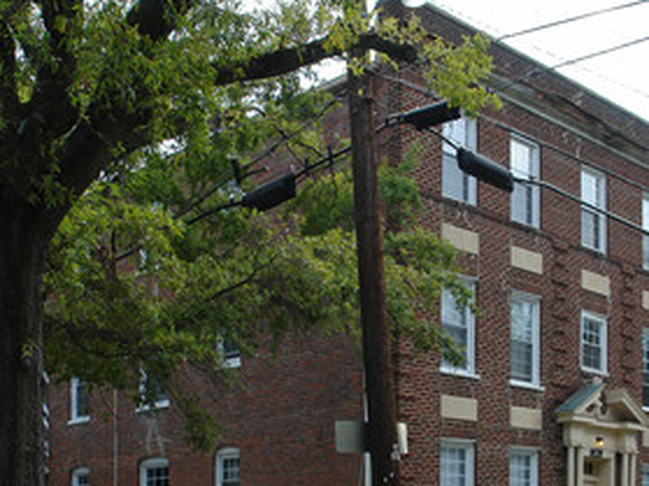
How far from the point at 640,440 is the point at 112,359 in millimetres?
14757

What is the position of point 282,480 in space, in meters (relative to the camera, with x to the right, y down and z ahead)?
(-0.74, 4.21, 22.73)

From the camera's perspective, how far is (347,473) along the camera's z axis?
21.6 m

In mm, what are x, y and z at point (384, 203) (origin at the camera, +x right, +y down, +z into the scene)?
(902, -584, 19146)

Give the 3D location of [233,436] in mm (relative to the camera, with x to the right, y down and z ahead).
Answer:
(-1689, 3602, 23969)

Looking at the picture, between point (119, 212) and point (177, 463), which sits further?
point (177, 463)

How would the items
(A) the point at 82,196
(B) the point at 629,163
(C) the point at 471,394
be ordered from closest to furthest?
1. (A) the point at 82,196
2. (C) the point at 471,394
3. (B) the point at 629,163

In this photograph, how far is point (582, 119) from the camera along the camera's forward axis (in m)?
26.3

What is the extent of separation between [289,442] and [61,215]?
39.2 ft

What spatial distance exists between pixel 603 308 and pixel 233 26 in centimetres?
1654

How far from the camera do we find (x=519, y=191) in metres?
25.1

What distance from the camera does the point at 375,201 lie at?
14253 millimetres

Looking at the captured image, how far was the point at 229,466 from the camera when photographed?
79.9 ft

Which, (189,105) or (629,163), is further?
(629,163)

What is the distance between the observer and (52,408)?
2964 centimetres

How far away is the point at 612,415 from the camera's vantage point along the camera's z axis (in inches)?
1020

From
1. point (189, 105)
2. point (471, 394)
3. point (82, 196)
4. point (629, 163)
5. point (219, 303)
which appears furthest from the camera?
point (629, 163)

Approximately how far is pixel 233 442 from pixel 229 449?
291mm

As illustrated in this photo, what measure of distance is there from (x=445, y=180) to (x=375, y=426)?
1012 cm

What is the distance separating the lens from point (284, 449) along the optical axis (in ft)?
74.9

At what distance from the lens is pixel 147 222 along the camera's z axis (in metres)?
14.2

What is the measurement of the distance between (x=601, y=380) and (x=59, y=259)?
590 inches
